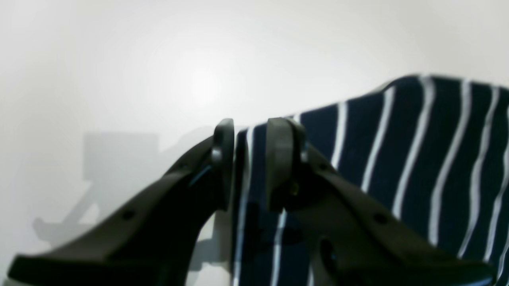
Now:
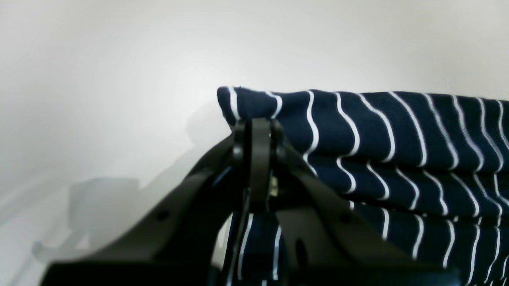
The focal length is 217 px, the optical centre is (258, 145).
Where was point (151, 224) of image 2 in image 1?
on the gripper
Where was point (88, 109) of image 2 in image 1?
[51, 217]
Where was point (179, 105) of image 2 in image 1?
hidden
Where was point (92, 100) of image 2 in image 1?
[54, 207]
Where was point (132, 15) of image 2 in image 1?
[88, 96]
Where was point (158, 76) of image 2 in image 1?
[128, 175]
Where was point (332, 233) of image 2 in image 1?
on the gripper
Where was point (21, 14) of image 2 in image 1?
out of view
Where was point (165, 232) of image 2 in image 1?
on the gripper
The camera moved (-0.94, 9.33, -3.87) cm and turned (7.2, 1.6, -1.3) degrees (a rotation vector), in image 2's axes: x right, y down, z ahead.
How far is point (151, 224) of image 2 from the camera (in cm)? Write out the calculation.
Same point in image 1: it moves with the camera, so can't triangulate
Depth ~ 5.9 cm
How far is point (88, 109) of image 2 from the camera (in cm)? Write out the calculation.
Same point in image 1: (51, 217)
Lens distortion: small
With the camera's turn undone = (51, 217) rotated by (-7.2, -1.6, 1.3) degrees = (26, 246)
Disparity in y = 246 - 109 = 137 px
Pixels from centre = 246 - 145 = 101 px
Depth = (focal length * move down - pixels from centre * move ahead) / disparity = (217 * 9.33 - 101 * (-3.87)) / 137 = (2024.61 - (-390.87)) / 137 = 2415.48 / 137 = 17.6 cm
